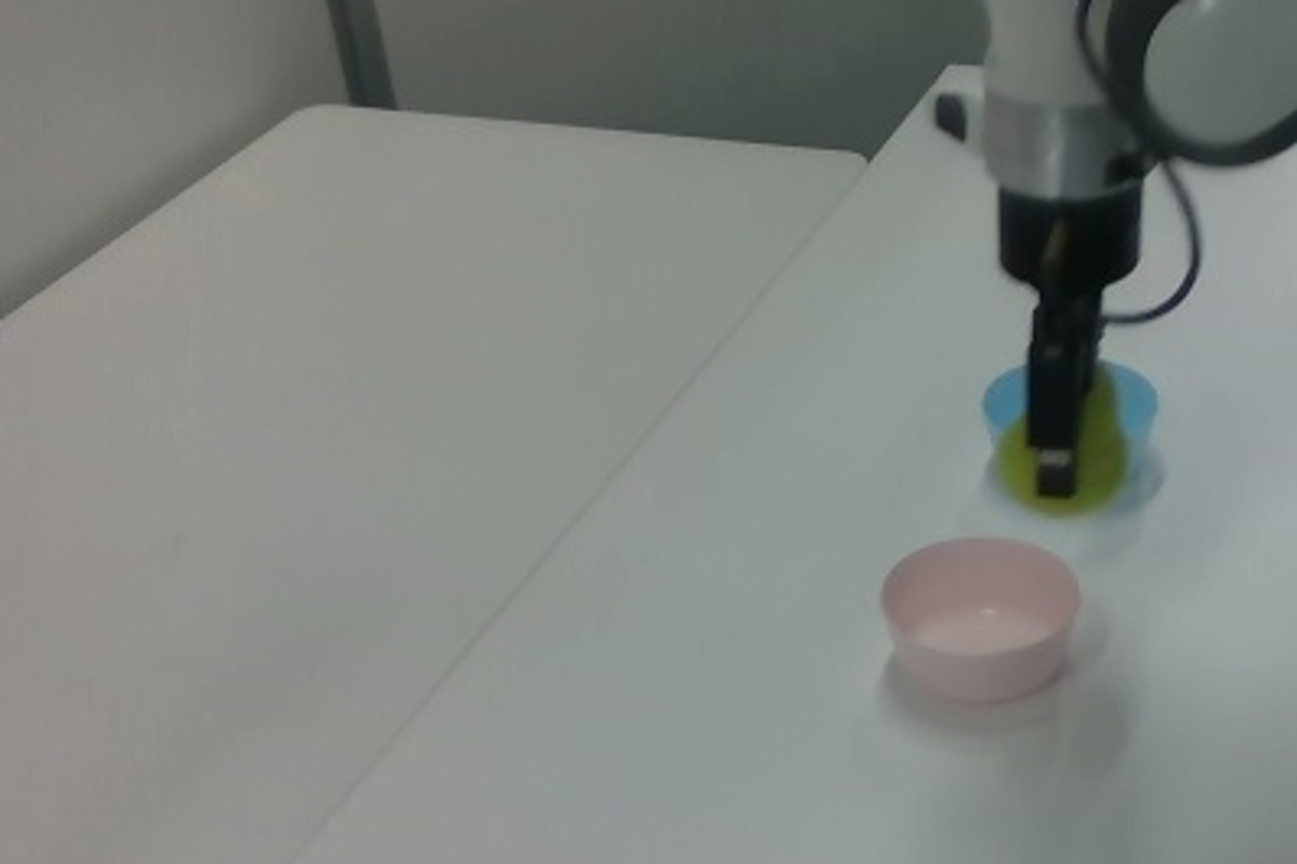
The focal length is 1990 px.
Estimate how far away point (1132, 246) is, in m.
1.006
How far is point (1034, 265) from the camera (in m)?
1.002
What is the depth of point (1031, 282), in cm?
100.9
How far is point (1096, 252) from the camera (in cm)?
99.3
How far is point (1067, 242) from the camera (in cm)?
98.9
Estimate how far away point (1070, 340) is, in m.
1.016
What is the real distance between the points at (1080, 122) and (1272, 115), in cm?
13.5
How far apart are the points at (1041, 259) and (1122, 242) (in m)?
0.042
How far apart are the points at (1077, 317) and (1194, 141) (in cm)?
17.4
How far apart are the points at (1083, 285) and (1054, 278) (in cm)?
1.5
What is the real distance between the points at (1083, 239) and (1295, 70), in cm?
18.8
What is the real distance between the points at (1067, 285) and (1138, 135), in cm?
8.4
